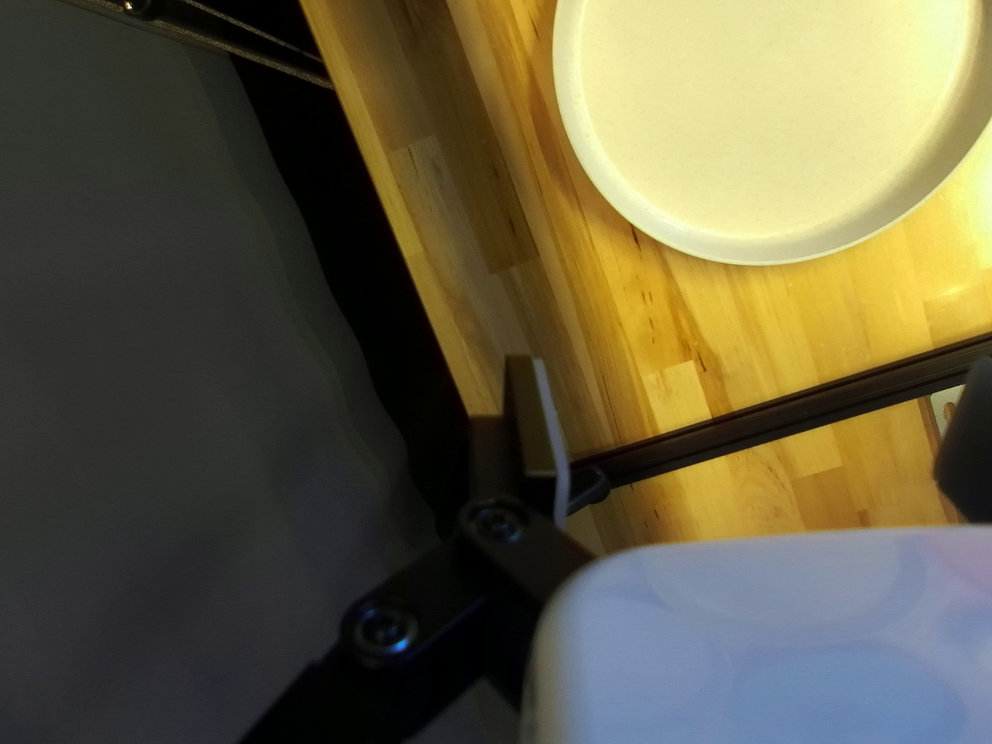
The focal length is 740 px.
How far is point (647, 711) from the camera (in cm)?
6.5
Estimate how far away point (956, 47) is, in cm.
40.8
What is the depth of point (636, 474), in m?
0.507
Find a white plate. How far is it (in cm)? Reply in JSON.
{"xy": [771, 120], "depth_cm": 43.1}
